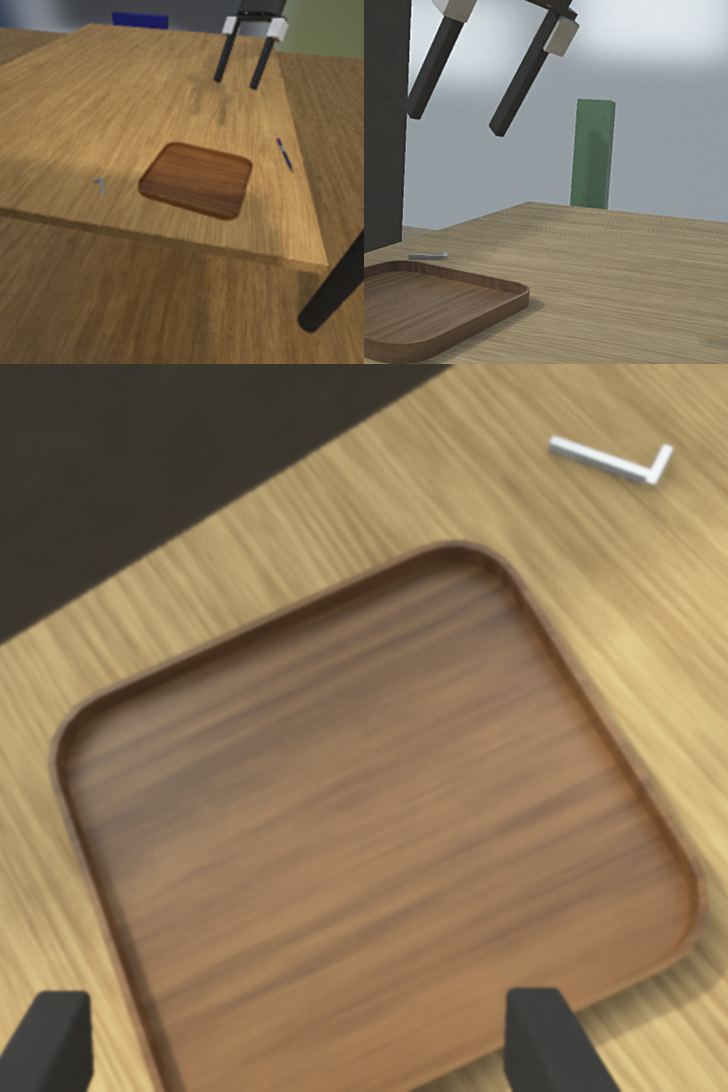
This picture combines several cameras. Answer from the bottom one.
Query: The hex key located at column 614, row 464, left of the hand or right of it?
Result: Right.
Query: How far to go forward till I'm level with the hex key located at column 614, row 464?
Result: 25.6cm.
